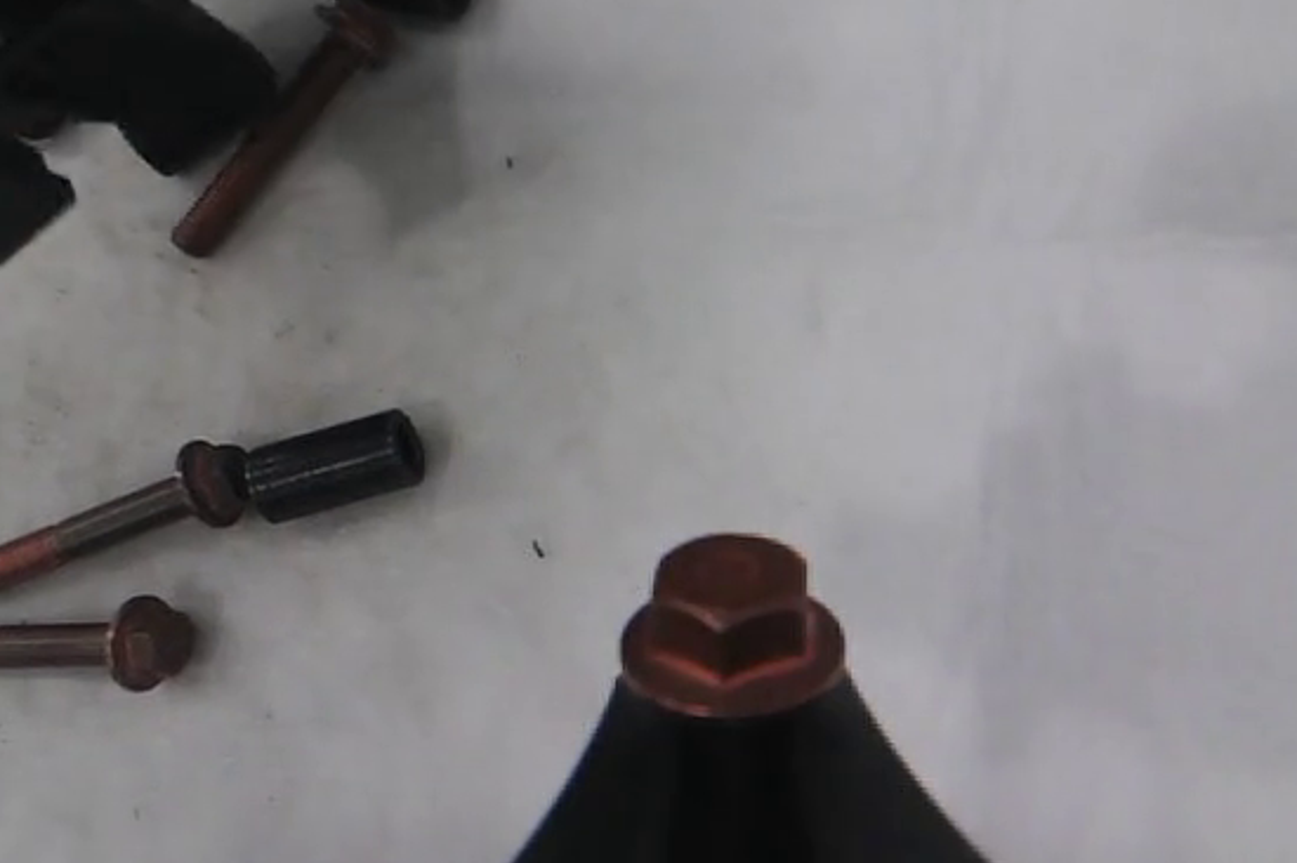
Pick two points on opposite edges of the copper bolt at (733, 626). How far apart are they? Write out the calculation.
Actual span ≈ 1.6 cm
Edges: (733, 534), (733, 720)
Span in pixels = 720 − 534 = 186 px
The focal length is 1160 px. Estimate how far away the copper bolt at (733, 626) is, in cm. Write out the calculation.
Depth = focal length × actual span / span in pixels = 1160 × 1.6 / 186 = 10.0 cm
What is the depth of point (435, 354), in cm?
26.7
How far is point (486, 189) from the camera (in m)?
0.275
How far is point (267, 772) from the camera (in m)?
0.251
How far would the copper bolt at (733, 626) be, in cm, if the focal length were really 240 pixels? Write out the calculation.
Depth = focal length × actual span / span in pixels = 240 × 1.6 / 186 = 2.1 cm
